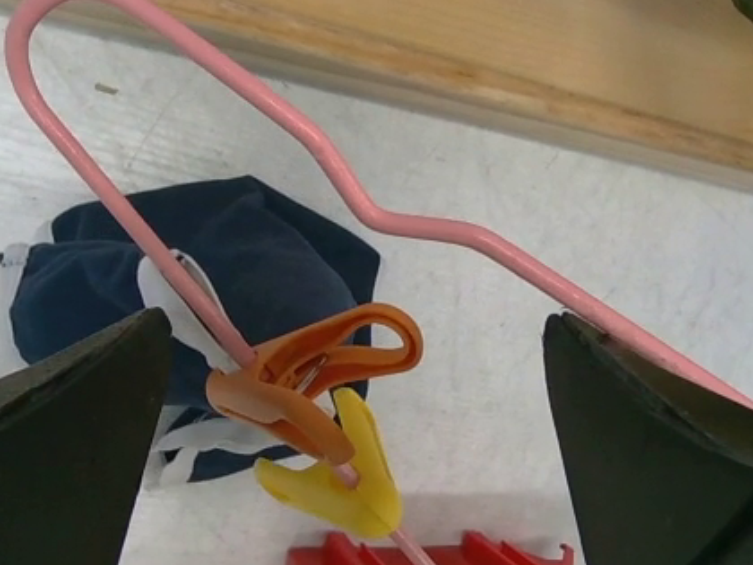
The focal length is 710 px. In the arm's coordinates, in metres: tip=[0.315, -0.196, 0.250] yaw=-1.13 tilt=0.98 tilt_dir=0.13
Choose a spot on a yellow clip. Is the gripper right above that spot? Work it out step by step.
Yellow clip: pixel (364, 510)
Where the gripper would land: (189, 287)
Error right in the picture ≈ 0.011 m
Error up in the picture ≈ -0.047 m
Picture right, in the arm's axes = (cos(yaw), sin(yaw)) = (cos(-1.13), sin(-1.13)) = (0.427, -0.904)
Picture up, in the arm's axes = (-sin(yaw), cos(yaw)) = (0.904, 0.427)
Move = error right × picture right + error up × picture up = 0.011 × (0.427, -0.904) + (-0.047) × (0.904, 0.427) = (-0.038, -0.030) m
New position = tip + move = (0.315, -0.196) + (-0.038, -0.030) = (0.277, -0.226) m
Length of the move = √((-0.038)² + (-0.030)²) = 0.048 m
Lined up (within 0.02 m)? 0.048 ≥ 0.02, so no
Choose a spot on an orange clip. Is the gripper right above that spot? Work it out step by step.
Orange clip: pixel (298, 366)
Where the gripper would land: (189, 287)
Error right in the picture ≈ -0.003 m
Error up in the picture ≈ -0.013 m
Picture right, in the arm's axes = (cos(yaw), sin(yaw)) = (cos(-1.13), sin(-1.13)) = (0.427, -0.904)
Picture up, in the arm's axes = (-sin(yaw), cos(yaw)) = (0.904, 0.427)
Move = error right × picture right + error up × picture up = -0.003 × (0.427, -0.904) + (-0.013) × (0.904, 0.427) = (-0.013, -0.003) m
New position = tip + move = (0.315, -0.196) + (-0.013, -0.003) = (0.302, -0.199) m
Length of the move = √((-0.013)² + (-0.003)²) = 0.013 m
Lined up (within 0.02 m)? 0.013 < 0.02, so yes
